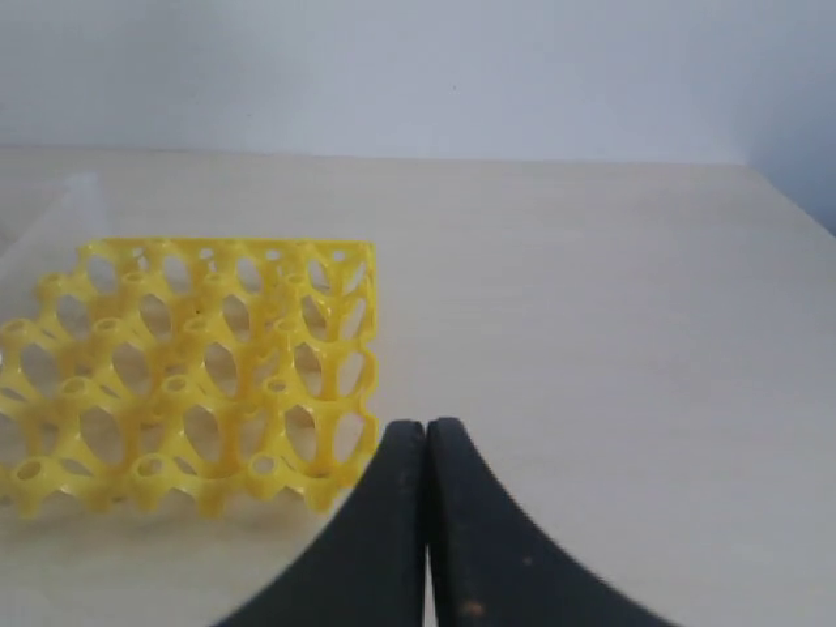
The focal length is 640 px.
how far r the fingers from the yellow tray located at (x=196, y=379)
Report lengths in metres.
That's about 0.248 meters.

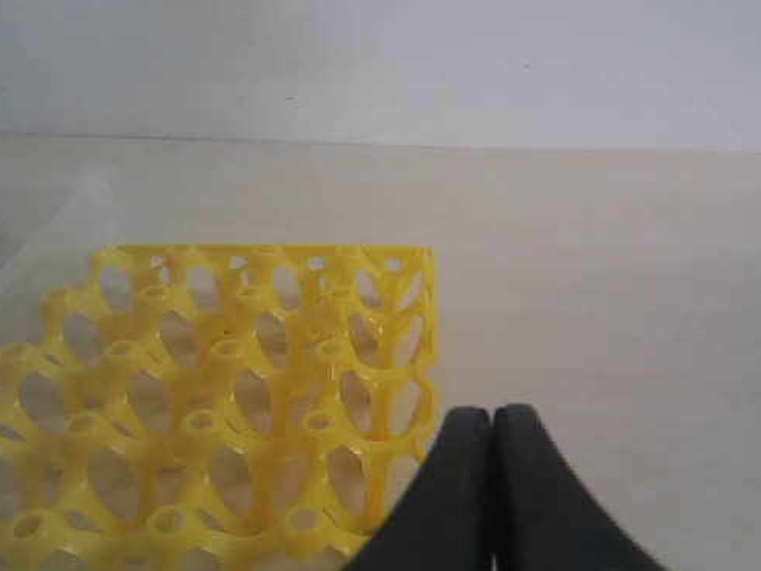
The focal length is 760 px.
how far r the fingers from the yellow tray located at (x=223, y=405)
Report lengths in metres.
That's about 0.258 meters.

